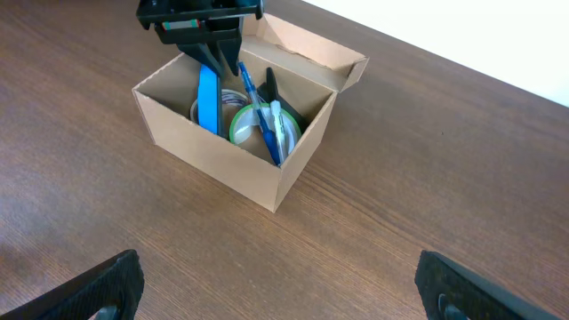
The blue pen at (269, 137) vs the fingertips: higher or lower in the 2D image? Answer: higher
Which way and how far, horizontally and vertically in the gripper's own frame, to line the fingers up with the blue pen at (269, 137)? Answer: left by 0.7 inches, down by 2.1 inches
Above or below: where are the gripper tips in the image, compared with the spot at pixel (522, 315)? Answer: above
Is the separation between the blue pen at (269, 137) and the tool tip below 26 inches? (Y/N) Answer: Y
